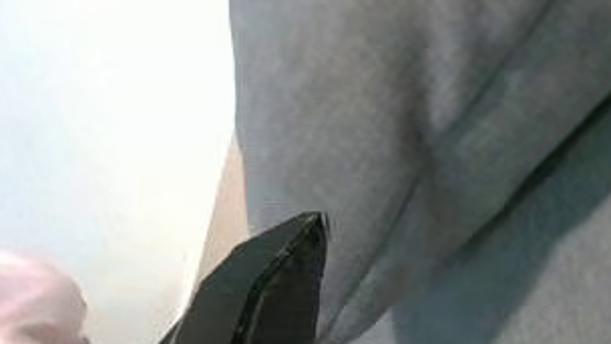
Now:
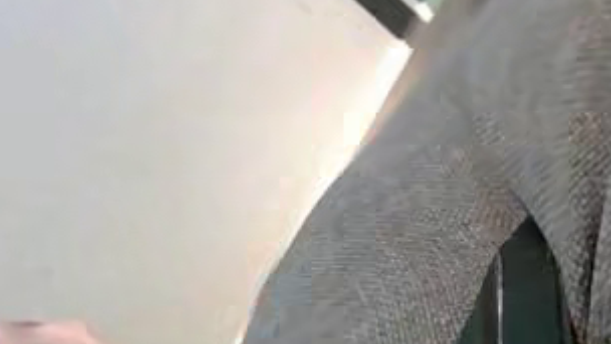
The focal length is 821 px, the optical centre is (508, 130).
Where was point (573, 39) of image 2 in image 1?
out of view
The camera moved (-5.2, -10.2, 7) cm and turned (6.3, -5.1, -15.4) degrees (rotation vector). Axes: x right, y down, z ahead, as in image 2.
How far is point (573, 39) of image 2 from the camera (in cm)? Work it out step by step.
Same point in image 1: out of view, so can't triangulate
Estimated depth ≈ 9.8 cm
